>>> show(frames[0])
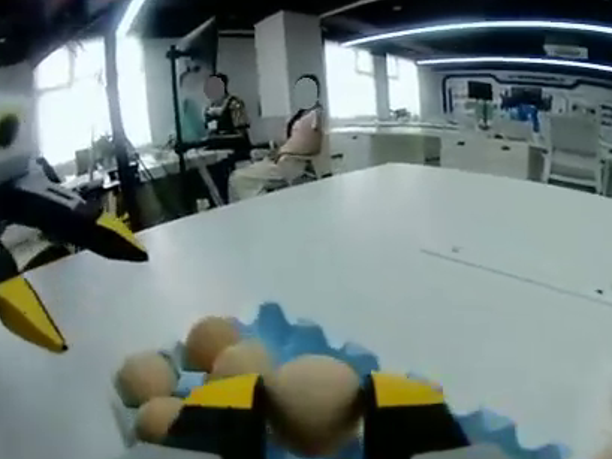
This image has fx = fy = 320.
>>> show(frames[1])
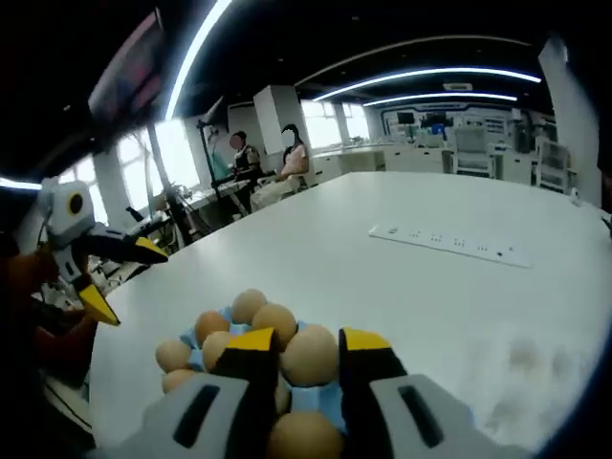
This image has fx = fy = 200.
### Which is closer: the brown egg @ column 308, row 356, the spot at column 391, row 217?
the brown egg @ column 308, row 356

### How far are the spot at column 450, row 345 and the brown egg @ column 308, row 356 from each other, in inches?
5.1 inches

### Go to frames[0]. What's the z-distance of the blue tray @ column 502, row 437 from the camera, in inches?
4.3 inches

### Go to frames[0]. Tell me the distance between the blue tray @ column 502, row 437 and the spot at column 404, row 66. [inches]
264.6 inches

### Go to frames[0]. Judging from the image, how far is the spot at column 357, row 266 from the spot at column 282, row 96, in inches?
162.7 inches

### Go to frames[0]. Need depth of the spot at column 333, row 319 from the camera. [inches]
10.9 inches

